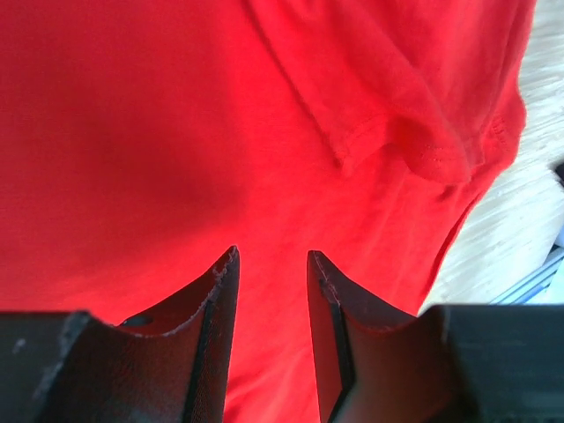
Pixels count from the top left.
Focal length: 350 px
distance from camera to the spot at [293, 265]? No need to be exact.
I'd say 0.20 metres.
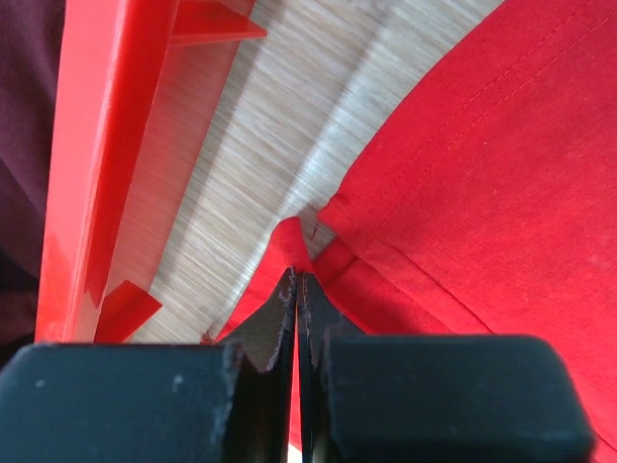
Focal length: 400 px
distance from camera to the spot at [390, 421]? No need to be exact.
I'd say 0.03 metres.
